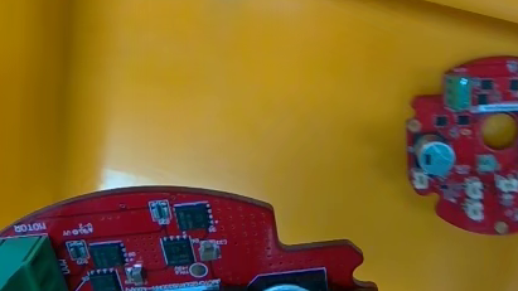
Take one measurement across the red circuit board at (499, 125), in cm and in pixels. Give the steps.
Real size ≈ 9.0 cm
Edges: (496, 58), (505, 233)
Size in the image = sqrt((505 - 496)^2 + (233 - 58)^2) = 175 px
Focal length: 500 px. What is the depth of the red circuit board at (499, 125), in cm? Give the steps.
Depth = focal length * real size / size in the image = 500 * 9.0 / 175 = 25.7 cm
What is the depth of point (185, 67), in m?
0.257
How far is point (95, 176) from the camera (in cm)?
28.2
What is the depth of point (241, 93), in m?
0.258
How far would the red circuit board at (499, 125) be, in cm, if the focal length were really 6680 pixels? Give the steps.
Depth = focal length * real size / size in the image = 6680 * 9.0 / 175 = 343.5 cm
